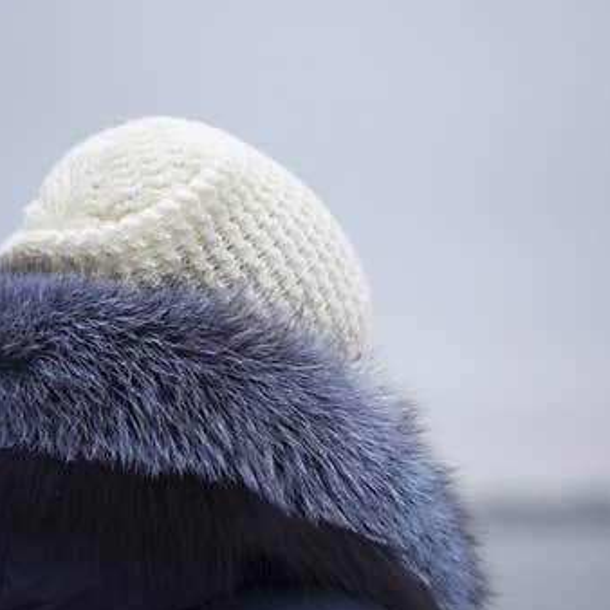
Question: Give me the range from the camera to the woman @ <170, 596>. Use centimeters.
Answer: Its depth is about 81 centimetres.

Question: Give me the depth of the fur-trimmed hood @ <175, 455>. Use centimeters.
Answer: The fur-trimmed hood @ <175, 455> sits about 83 centimetres away.

